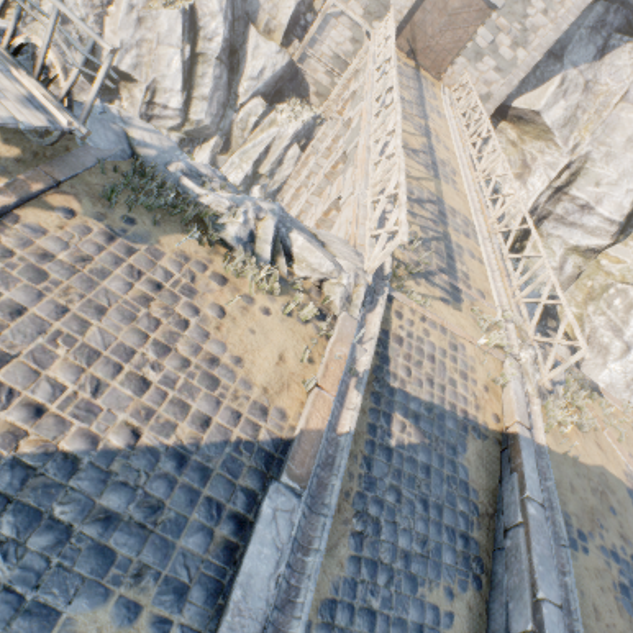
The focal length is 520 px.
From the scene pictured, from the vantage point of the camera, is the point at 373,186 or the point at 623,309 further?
the point at 623,309

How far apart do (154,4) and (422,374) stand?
20.1 m

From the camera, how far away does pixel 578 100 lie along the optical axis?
23.2 meters

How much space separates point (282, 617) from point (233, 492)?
45.5 inches

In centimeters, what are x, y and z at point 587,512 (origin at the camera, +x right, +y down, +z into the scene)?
(451, 323, 833)

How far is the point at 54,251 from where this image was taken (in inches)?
235

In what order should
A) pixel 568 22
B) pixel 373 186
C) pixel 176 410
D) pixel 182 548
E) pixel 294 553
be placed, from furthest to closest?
pixel 568 22, pixel 373 186, pixel 176 410, pixel 294 553, pixel 182 548

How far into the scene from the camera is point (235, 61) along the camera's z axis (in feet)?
75.8

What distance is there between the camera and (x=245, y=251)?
7.56m

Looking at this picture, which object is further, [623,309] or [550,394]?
[623,309]

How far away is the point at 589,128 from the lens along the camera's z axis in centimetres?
2322

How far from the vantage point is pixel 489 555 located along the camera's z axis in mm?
7429

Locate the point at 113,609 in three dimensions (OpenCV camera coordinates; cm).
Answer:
(-143, 212, 426)

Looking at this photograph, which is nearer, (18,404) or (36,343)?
(18,404)

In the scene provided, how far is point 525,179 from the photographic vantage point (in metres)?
24.3

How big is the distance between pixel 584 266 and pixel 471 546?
69.1 feet

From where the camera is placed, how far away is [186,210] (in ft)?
24.8

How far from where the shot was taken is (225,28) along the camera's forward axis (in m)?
21.6

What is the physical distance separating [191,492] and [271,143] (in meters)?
20.7

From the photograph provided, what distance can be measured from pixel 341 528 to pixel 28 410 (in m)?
3.63

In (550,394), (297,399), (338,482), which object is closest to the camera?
(338,482)

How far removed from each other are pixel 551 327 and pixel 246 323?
847 inches

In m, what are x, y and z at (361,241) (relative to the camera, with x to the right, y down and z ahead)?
(0.86, -1.37, 9.44)
